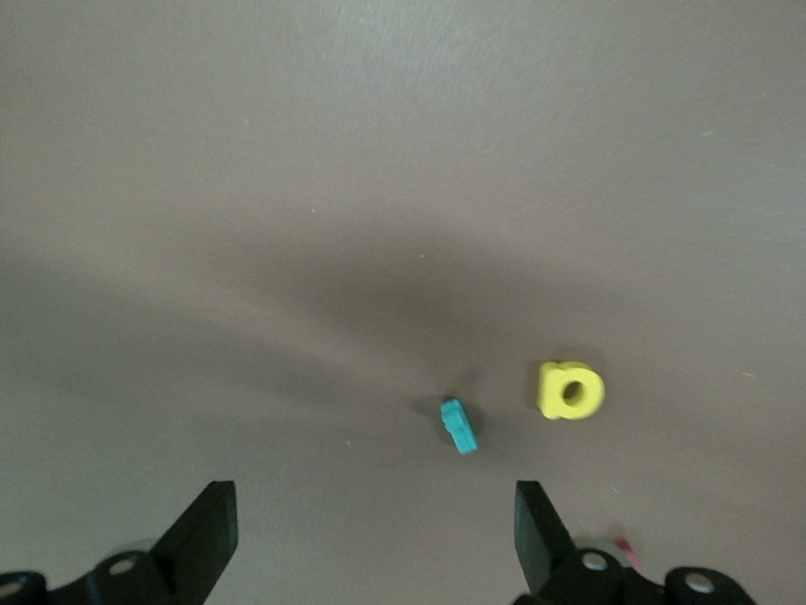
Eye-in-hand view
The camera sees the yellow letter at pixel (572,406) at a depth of 20.7 centimeters.
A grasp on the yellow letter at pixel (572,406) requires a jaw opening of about 2.7 centimeters.
